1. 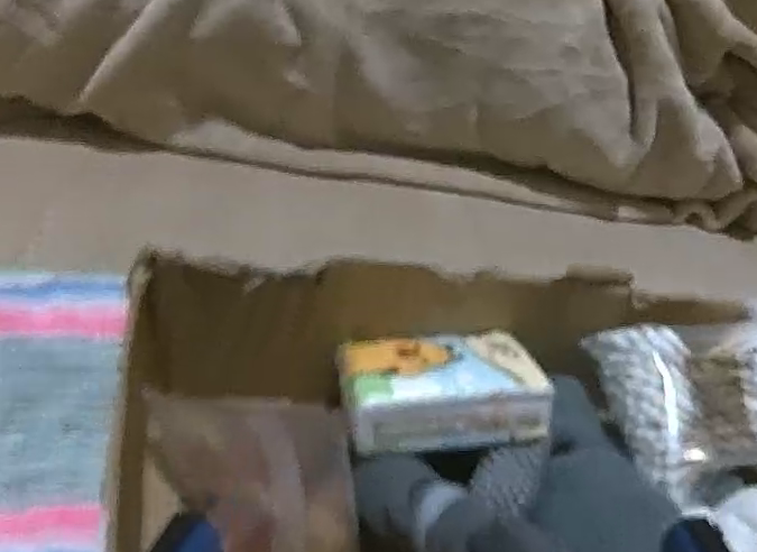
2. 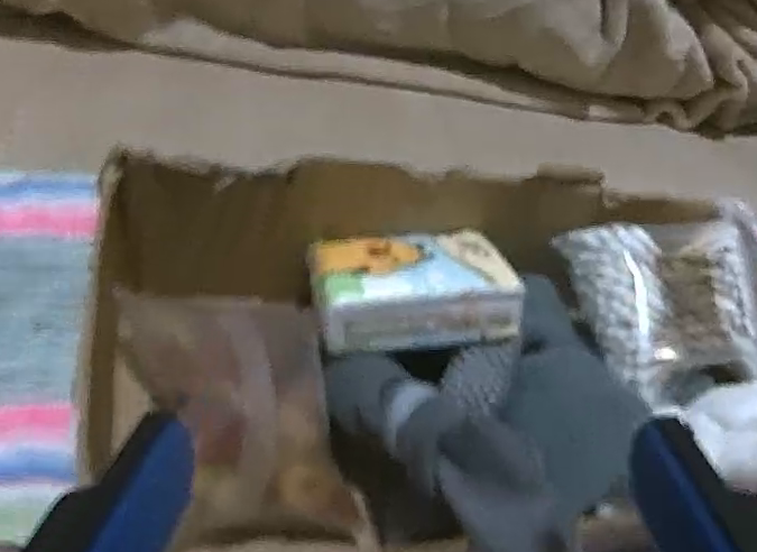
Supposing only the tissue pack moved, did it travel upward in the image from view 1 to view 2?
yes
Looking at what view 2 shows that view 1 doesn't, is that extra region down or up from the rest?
down
